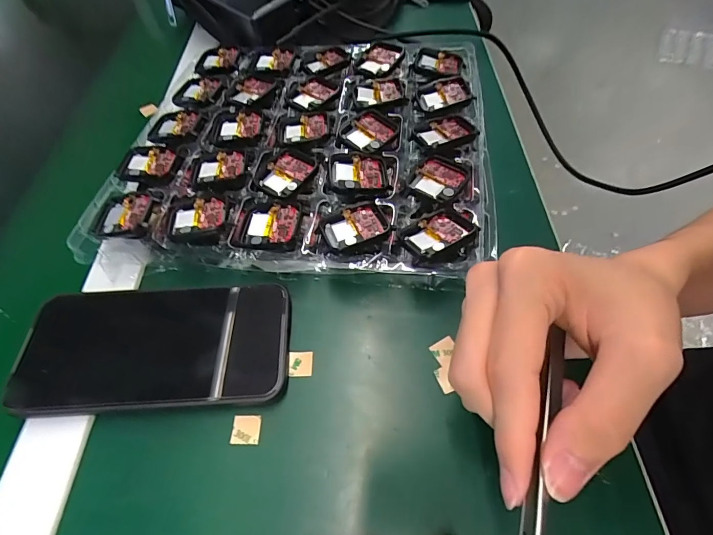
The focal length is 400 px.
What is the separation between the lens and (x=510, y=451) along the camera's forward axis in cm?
15.8

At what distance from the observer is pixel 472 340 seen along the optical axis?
18.1 centimetres

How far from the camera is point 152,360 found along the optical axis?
244 mm

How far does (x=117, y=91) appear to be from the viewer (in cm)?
49.3

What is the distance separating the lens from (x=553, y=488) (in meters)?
0.148

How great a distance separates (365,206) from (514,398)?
0.159 meters

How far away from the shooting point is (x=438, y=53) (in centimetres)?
36.9

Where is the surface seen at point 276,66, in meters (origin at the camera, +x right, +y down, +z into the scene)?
(-0.077, -0.194, 0.390)

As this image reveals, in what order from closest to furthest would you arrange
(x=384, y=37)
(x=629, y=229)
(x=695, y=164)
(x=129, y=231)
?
(x=129, y=231)
(x=384, y=37)
(x=629, y=229)
(x=695, y=164)

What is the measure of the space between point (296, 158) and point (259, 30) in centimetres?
19.2

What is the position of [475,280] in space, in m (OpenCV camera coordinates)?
(0.059, 0.006, 0.199)

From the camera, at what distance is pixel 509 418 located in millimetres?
159

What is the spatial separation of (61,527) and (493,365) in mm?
232

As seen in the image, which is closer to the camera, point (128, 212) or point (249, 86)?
point (128, 212)

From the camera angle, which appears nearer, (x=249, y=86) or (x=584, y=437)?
(x=584, y=437)

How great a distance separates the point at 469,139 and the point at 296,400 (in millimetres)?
220

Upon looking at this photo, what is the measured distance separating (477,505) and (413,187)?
0.196 meters

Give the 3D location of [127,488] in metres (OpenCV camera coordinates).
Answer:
(-0.124, 0.119, 0.219)

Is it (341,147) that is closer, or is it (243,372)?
(243,372)

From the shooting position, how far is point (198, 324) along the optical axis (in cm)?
25.4

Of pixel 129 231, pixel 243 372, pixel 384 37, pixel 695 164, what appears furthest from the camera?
pixel 695 164

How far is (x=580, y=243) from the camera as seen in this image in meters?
1.122

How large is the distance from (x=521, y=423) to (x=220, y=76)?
381 millimetres
